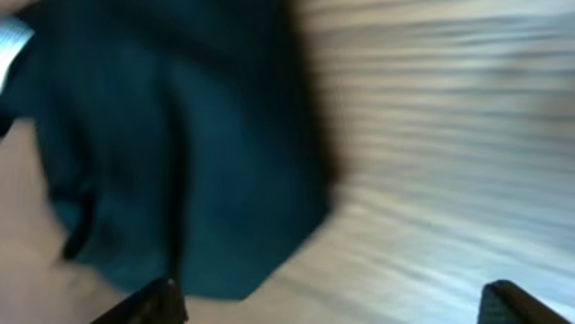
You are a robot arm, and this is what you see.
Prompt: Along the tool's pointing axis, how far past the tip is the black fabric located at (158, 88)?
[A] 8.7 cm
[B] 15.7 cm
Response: [B]

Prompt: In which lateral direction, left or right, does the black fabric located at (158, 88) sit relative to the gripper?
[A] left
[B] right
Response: [A]

